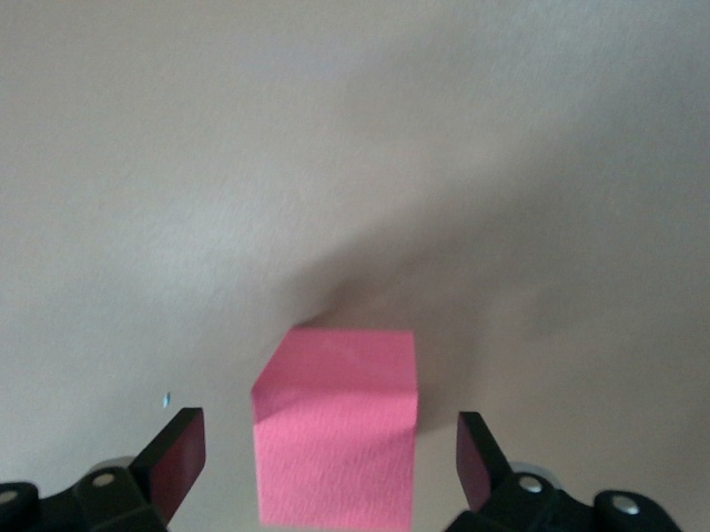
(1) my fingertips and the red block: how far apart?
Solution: It's 9 mm.
